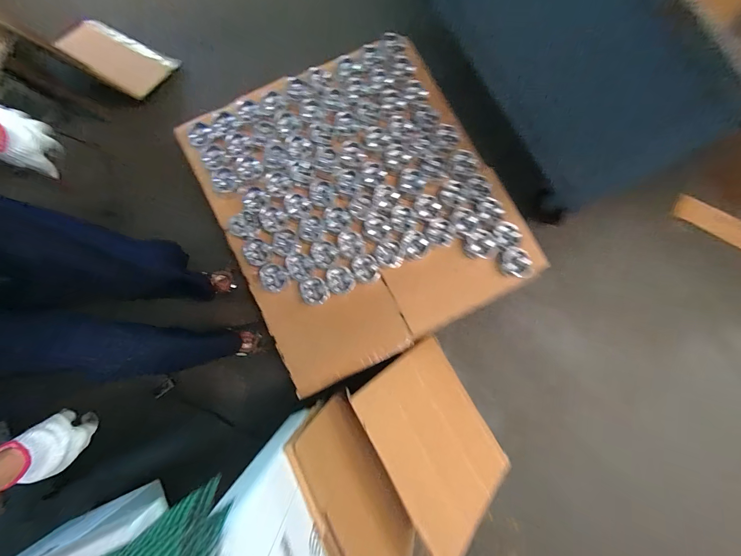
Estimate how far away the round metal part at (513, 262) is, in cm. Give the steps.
Endpoints: (497, 262), (532, 262)
Real size: about 10.8 cm
Size in the image = 532 - 497 = 35 px
Focal length: about 310 px
Distance = focal length * real size / size in the image = 310 * 10.8 / 35 = 95.7 cm
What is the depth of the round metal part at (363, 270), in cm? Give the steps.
Endpoints: (350, 267), (379, 268)
Real size: about 9.1 cm
Size in the image = sqrt((379 - 350)^2 + (268 - 267)^2) = 29 px
Distance = focal length * real size / size in the image = 310 * 9.1 / 29 = 97.3 cm
